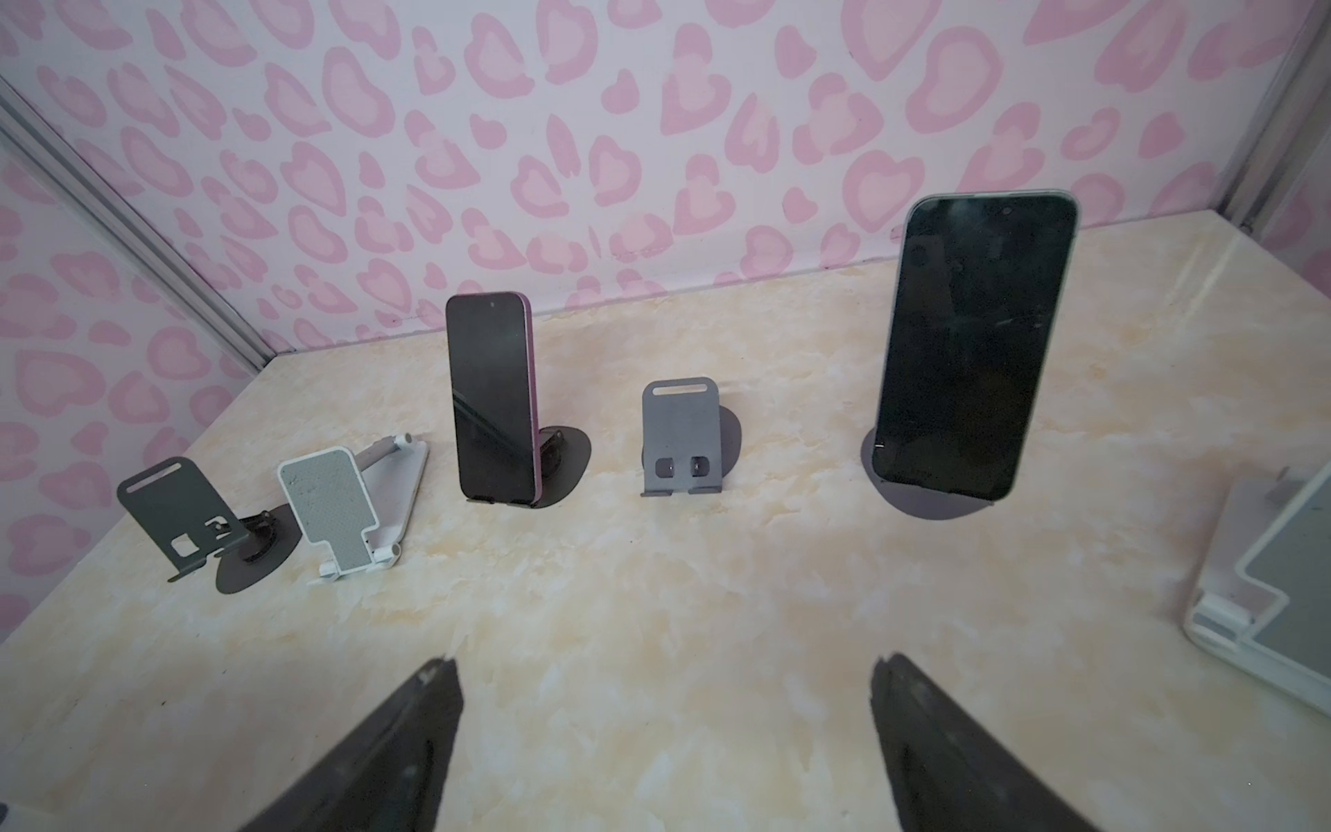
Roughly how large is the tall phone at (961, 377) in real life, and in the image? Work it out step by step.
Physical size ≈ 17.7 cm
Edge pixels: (933, 518), (998, 193)
Size in pixels = sqrt((998 - 933)^2 + (518 - 193)^2) = 331 px
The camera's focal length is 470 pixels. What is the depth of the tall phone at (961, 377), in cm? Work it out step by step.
Depth = focal length * physical size / size in pixels = 470 * 17.7 / 331 = 25.1 cm
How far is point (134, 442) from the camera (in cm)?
61.0
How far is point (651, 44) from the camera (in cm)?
40.7
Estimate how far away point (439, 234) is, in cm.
56.3
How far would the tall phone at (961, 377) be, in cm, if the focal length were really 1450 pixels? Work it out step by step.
Depth = focal length * physical size / size in pixels = 1450 * 17.7 / 331 = 77.5 cm
